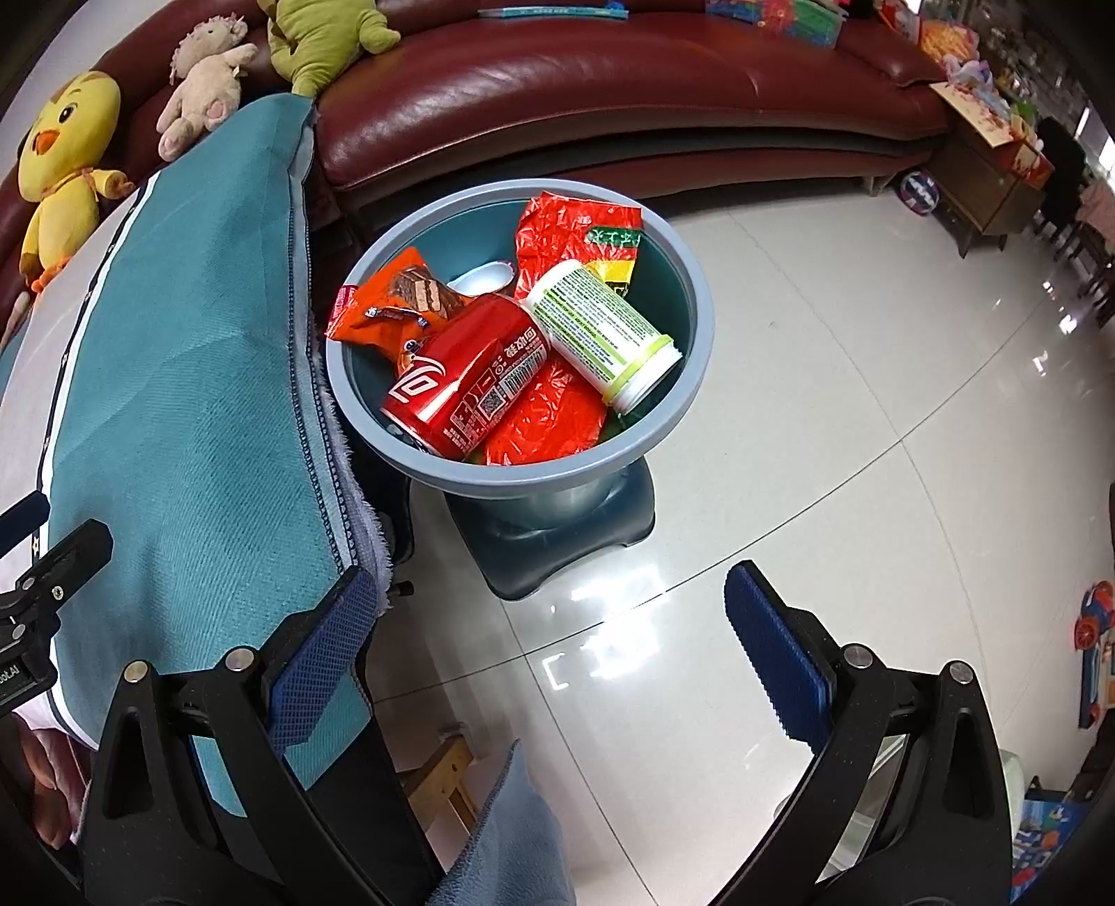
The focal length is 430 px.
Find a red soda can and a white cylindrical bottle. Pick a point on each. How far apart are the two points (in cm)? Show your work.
Red soda can: pixel (464, 380), depth ≈ 21.7 cm
White cylindrical bottle: pixel (603, 332), depth ≈ 23.0 cm
Offset across the image ≈ 7.9 cm
Depth offset = 23.0 - 21.7 = 1.3 cm
Total distance = sqrt(offset across the image^2 + depth offset^2) = sqrt(7.9^2 + 1.3^2) = 8.0 cm
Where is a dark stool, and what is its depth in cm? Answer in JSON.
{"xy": [600, 530], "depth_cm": 50.0}
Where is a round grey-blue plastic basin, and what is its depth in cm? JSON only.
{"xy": [687, 279], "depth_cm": 24.2}
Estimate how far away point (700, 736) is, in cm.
50.3
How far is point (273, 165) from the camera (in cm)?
24.6
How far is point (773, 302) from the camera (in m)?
0.761
